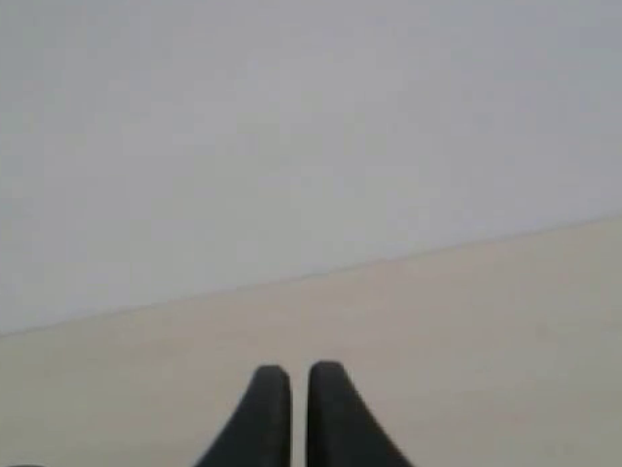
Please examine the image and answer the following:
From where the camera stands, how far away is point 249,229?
67.5 centimetres

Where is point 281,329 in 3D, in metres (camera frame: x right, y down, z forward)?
(-0.027, 0.089, 0.608)

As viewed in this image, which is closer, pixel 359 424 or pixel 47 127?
pixel 359 424

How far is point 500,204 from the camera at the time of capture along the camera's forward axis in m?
0.62

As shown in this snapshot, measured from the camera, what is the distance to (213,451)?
0.281 ft

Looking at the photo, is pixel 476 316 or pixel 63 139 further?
pixel 63 139

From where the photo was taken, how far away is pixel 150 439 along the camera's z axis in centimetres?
51.5

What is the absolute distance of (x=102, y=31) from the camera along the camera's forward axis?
0.60 metres

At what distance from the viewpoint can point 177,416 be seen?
53.2 cm

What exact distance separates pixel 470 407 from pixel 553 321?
10.7cm

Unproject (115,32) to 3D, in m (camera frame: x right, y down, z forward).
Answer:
(-0.176, -0.181, 0.596)

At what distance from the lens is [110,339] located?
27.57 inches

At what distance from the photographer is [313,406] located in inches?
4.00

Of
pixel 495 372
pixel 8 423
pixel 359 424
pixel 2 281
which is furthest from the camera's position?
pixel 2 281

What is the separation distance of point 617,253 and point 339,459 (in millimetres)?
538

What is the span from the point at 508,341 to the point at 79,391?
390mm

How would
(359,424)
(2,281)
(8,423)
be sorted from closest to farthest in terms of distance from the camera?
(359,424), (8,423), (2,281)

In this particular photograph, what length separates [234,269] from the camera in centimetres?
70.1

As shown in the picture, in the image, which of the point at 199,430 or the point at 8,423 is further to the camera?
the point at 8,423

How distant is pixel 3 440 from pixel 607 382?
49.2cm

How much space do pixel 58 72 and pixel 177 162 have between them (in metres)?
0.14

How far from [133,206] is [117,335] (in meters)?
0.14

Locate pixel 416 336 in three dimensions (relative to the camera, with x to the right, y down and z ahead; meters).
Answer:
(0.085, 0.083, 0.532)
